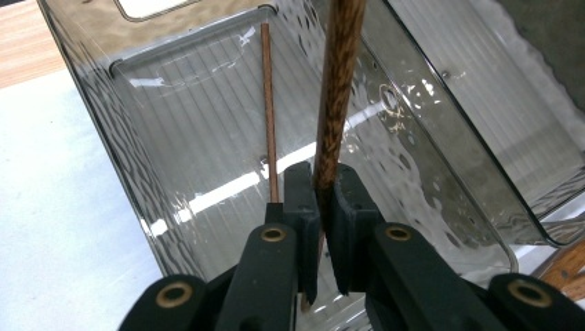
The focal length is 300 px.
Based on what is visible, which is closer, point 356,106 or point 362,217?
point 362,217

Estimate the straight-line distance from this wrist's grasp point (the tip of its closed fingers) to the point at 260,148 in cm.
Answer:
12.4

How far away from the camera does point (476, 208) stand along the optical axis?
0.518 feet

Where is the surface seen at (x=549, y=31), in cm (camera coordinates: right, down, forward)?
(21.9, -11.5, 25.3)

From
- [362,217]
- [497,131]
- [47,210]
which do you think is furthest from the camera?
[497,131]

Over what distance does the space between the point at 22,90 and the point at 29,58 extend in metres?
0.035

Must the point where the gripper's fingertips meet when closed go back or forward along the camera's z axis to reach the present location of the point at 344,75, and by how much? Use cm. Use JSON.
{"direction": "back", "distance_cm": 4.6}

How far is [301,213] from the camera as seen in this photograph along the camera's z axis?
0.080m

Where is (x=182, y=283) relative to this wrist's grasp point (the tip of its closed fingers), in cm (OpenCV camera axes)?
(-3.1, 1.6, -5.5)

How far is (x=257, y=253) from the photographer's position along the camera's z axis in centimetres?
6.5

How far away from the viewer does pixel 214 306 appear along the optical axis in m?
0.060

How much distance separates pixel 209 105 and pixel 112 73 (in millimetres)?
81

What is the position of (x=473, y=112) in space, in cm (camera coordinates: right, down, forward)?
(15.8, -4.7, 25.9)

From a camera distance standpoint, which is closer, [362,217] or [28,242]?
[362,217]

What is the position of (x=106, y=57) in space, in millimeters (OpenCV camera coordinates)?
(-143, -83, 228)

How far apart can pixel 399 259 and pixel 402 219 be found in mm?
175

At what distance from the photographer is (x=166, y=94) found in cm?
23.6

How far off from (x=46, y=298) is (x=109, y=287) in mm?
38

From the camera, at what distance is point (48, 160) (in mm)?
214

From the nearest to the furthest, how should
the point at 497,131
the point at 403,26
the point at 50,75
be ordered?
the point at 403,26 → the point at 50,75 → the point at 497,131

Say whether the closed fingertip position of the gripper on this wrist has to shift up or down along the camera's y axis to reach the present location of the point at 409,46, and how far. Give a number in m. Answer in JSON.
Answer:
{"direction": "up", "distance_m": 0.080}

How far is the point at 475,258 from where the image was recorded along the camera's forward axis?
175 millimetres

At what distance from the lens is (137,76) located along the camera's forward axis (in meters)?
0.237

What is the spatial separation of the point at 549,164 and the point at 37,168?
404 millimetres

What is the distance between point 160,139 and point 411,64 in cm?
18.2

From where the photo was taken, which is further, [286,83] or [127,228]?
[286,83]

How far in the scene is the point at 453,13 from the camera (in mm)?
287
